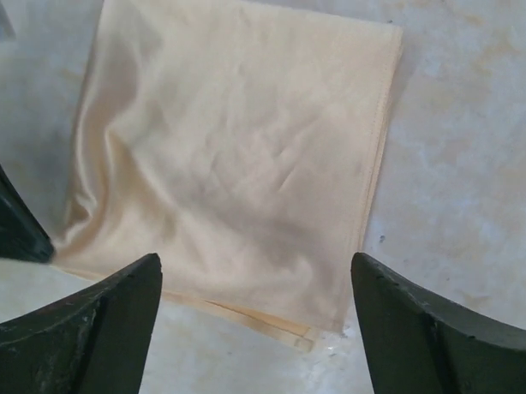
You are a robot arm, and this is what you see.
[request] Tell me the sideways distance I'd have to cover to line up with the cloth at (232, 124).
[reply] left by 24 millimetres
